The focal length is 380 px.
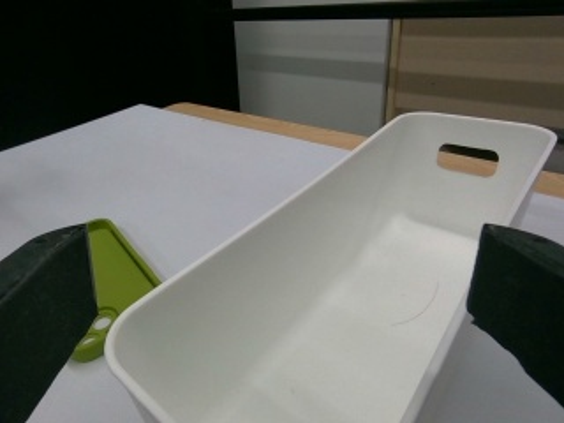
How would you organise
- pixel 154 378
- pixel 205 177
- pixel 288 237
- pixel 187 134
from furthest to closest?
pixel 187 134
pixel 205 177
pixel 288 237
pixel 154 378

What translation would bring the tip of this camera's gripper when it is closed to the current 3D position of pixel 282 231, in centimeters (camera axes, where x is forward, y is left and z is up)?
(9.2, -0.2, -0.4)

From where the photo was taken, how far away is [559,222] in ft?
1.092

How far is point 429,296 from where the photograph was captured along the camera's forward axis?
26.6 centimetres

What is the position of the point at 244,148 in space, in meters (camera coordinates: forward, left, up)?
(0.507, 0.051, 0.083)

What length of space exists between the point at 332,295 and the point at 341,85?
1473 millimetres

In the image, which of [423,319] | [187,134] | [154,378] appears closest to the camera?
[154,378]

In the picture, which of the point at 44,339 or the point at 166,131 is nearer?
the point at 44,339

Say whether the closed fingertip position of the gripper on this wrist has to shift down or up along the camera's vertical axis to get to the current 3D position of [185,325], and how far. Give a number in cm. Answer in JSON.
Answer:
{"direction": "down", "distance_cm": 4.3}

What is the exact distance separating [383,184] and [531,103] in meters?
1.245

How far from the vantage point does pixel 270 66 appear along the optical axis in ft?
5.796

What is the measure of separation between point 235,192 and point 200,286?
0.808 ft

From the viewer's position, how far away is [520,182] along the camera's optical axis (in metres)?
0.283

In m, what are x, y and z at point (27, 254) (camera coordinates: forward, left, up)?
(0.068, 0.048, -0.008)

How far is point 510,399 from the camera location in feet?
0.674

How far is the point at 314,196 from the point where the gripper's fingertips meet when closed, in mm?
111

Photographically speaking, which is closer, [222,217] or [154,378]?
[154,378]

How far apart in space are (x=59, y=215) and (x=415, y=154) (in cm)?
35.0

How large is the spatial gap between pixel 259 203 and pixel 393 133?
148 mm

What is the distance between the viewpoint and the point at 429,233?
32.6 cm

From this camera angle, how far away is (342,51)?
1.537 metres

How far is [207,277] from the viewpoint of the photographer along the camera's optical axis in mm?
166

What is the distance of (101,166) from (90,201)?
0.101 meters

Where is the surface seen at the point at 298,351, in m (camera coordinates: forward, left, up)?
(0.230, -0.010, -0.084)

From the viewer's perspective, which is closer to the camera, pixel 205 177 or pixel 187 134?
pixel 205 177

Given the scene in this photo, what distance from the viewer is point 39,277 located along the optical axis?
6.5 cm

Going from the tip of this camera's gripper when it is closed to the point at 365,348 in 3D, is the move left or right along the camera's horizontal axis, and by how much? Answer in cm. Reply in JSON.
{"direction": "right", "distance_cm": 5.1}
